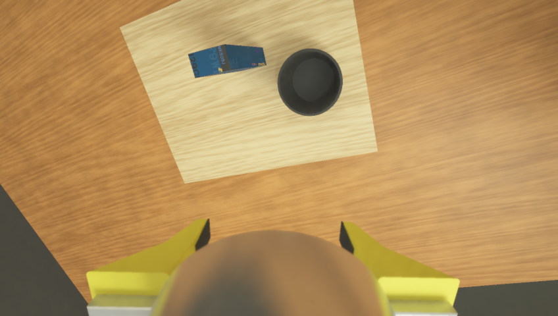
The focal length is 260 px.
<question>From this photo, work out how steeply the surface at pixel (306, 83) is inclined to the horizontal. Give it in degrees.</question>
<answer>0</answer>
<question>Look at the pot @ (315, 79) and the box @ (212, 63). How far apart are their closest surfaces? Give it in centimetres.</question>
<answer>3.8</answer>
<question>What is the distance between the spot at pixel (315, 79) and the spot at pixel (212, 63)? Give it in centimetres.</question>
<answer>19.5</answer>
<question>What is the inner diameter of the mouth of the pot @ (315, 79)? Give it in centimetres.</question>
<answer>9.5</answer>
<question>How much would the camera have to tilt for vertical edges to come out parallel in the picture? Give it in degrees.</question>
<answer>64</answer>
